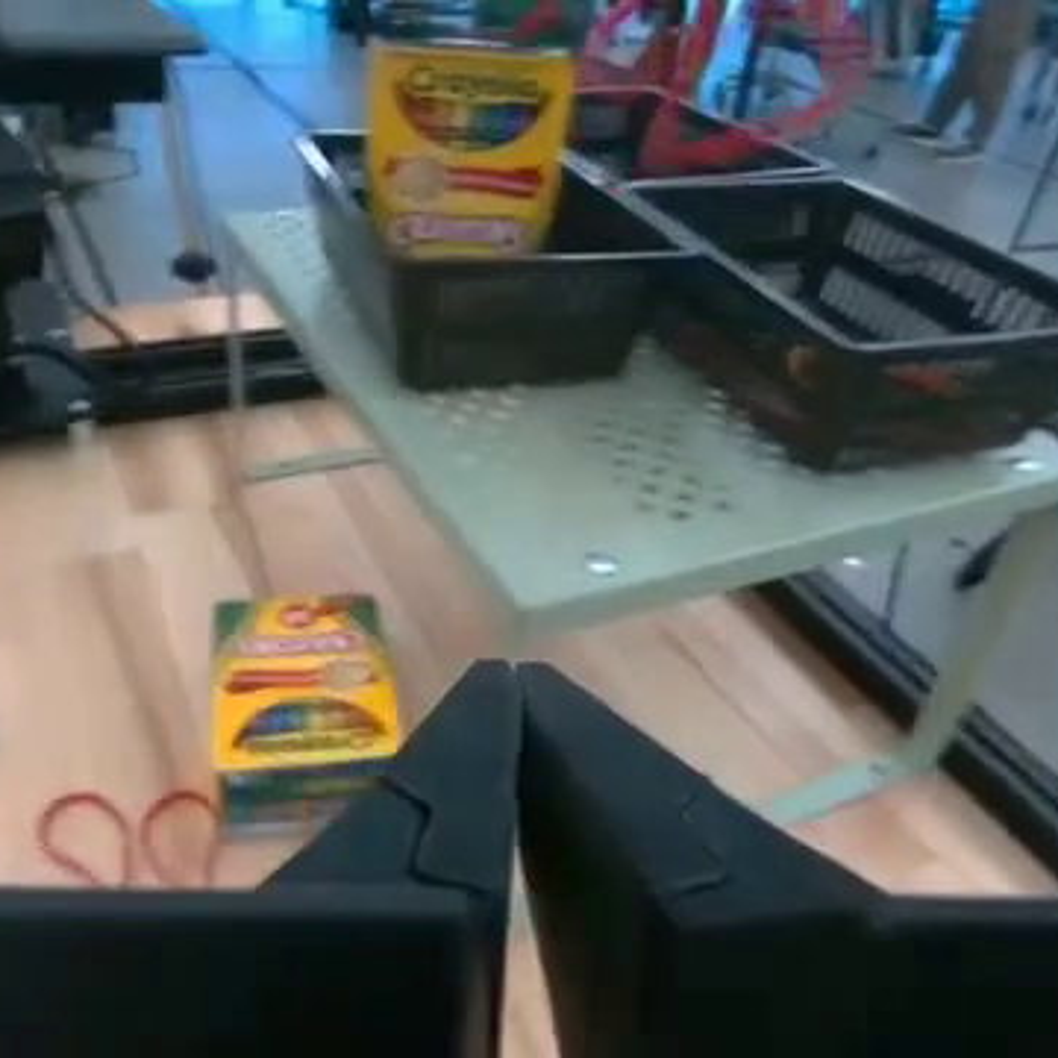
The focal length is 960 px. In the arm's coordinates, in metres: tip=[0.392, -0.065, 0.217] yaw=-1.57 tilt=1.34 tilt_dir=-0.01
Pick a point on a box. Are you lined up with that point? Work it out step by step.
Box: pixel (310, 736)
Spot straight below the gripper: below the picture
Gap right in the picture ≈ -0.049 m
Gap up in the picture ≈ 0.182 m
Picture right, in the arm's axes = (cos(yaw), sin(yaw)) = (cos(-1.57), sin(-1.57)) = (0.001, -1.000)
Picture up, in the arm's axes = (-sin(yaw), cos(yaw)) = (1.000, 0.001)
Move = gap right · picture right + gap up · picture up = -0.049 · (0.001, -1.000) + 0.182 · (1.000, 0.001) = (0.182, 0.049) m
Goal = tip + move = (0.392, -0.065) + (0.182, 0.049) = (0.574, -0.016) m
Length of the move = √(0.182² + 0.049²) = 0.188 m
Lined up (within 0.02 m)? 0.188 ≥ 0.02, so no
